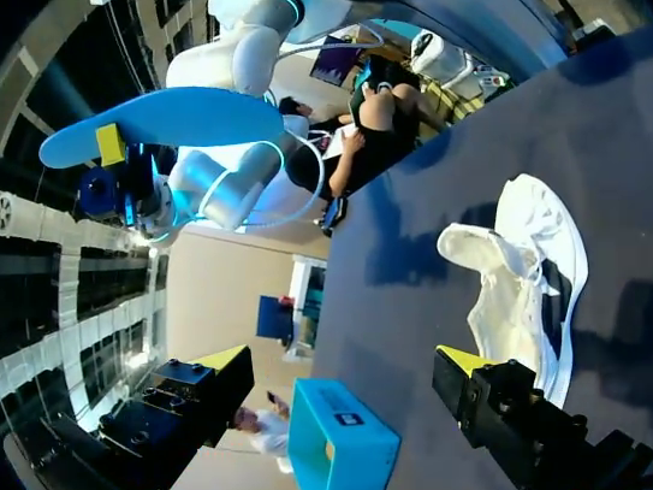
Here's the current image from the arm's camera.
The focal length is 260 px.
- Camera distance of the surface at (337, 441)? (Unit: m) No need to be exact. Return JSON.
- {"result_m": 0.36}
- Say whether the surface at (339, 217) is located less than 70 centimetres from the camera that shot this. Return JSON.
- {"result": false}
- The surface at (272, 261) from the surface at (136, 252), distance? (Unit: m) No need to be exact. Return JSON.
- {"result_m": 5.00}
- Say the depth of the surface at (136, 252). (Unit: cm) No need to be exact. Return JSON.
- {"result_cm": 502}
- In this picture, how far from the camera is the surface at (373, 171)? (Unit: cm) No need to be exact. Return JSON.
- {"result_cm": 123}
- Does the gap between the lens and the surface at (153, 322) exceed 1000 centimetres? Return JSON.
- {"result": false}
